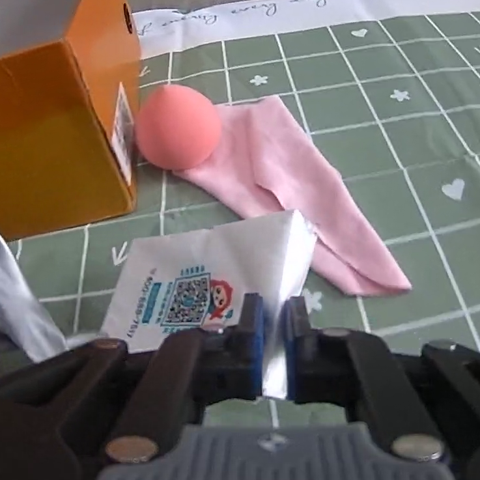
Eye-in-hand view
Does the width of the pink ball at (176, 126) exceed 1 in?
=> Yes.
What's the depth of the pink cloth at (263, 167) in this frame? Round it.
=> The depth is 11 in.
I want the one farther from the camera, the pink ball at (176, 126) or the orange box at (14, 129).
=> I'd go with the pink ball.
